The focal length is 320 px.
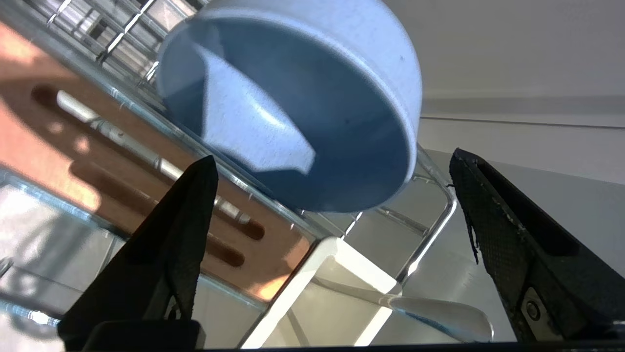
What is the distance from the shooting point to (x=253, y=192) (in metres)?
0.154

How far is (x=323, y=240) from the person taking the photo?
16.8 cm

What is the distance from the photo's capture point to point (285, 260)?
163 millimetres

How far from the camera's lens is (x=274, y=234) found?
0.159 meters

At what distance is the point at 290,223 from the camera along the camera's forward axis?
16.3 centimetres

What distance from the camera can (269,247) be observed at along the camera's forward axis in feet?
0.523
